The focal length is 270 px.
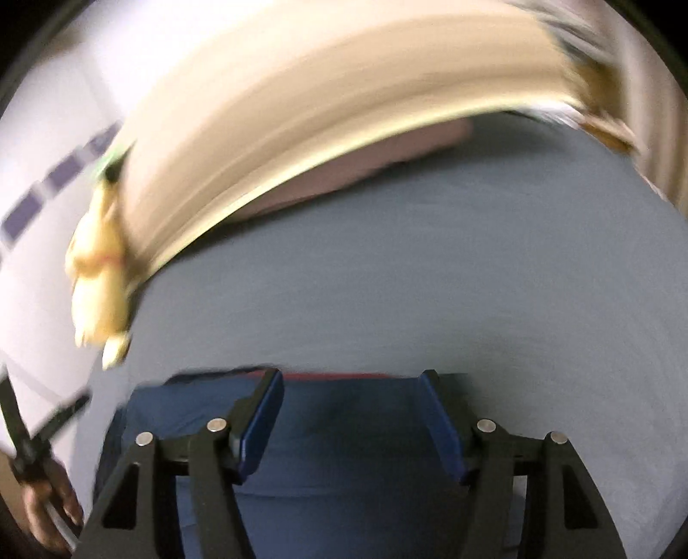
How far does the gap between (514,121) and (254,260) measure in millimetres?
730

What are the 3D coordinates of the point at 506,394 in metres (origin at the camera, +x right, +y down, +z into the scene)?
(0.131, 0.077, 0.177)

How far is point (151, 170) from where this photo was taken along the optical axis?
0.346 meters

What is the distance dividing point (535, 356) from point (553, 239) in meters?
0.164

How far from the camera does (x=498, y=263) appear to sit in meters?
0.258

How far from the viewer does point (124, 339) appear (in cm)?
38.7

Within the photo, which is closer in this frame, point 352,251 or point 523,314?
point 523,314

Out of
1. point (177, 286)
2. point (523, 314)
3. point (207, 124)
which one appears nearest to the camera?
point (523, 314)

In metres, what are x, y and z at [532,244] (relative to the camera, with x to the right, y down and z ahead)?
(0.224, -0.067, 0.254)

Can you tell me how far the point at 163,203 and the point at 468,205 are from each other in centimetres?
51.0

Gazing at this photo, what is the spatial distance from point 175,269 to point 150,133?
304 millimetres

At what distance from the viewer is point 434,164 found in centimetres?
42.0

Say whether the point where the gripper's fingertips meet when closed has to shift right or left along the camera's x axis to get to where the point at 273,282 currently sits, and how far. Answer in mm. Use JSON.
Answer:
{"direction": "left", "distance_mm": 97}

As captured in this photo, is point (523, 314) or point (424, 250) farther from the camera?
point (424, 250)

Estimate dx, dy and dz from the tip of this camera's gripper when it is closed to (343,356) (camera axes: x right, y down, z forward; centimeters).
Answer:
(-0.3, 1.7, 11.8)

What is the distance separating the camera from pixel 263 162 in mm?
333

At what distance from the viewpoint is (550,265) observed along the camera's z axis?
23.0 centimetres

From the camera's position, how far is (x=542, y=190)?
29.8cm

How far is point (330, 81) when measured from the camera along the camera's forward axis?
251 millimetres

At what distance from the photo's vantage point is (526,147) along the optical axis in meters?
0.379

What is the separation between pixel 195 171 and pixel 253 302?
0.245 meters

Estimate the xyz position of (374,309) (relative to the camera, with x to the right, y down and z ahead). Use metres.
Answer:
(0.029, 0.010, 0.270)

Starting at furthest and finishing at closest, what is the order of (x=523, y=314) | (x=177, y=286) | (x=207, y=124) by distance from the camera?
(x=177, y=286) → (x=207, y=124) → (x=523, y=314)

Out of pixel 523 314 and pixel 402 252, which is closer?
pixel 523 314

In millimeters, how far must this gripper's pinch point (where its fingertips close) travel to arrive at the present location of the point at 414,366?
111

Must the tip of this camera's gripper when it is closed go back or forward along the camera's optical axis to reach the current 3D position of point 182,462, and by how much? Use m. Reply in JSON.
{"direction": "back", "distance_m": 0.074}

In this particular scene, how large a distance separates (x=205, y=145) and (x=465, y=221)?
1.307 ft
